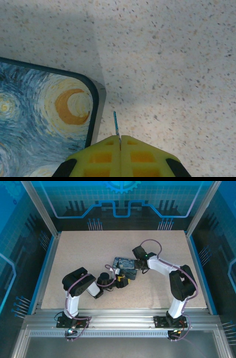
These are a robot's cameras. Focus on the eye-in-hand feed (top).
<question>Distance of the spot at pixel (128,111) from the lens in m?</question>
<answer>Looks like 0.153 metres.</answer>
<question>Estimate the distance between the camera and the spot at pixel (220,115). I need it in m.</question>
<answer>Its depth is about 0.153 metres.</answer>
<question>does the camera sit more than 0.3 metres from the key at (116,123)
Reply YES or NO.</question>
<answer>NO</answer>
<question>I'd like to know which is nearer the camera: the spot at pixel (123,152) or the spot at pixel (174,147).</question>
<answer>The spot at pixel (123,152) sits closer.</answer>
